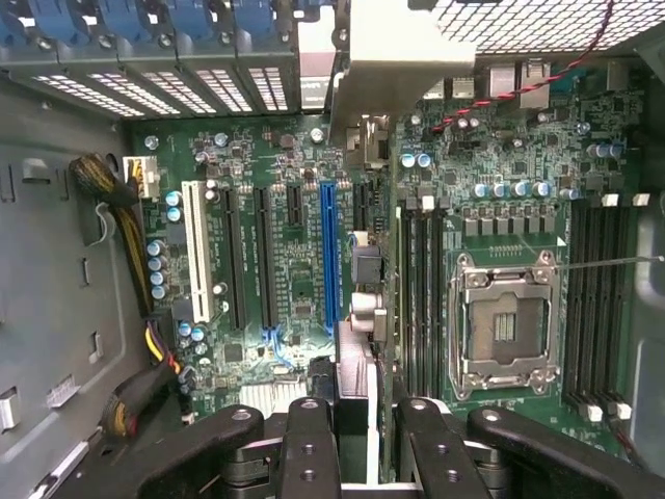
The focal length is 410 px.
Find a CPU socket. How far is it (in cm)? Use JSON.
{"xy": [502, 307], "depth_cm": 27.1}
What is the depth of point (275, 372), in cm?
27.0
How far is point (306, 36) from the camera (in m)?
0.145
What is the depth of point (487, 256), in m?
0.268
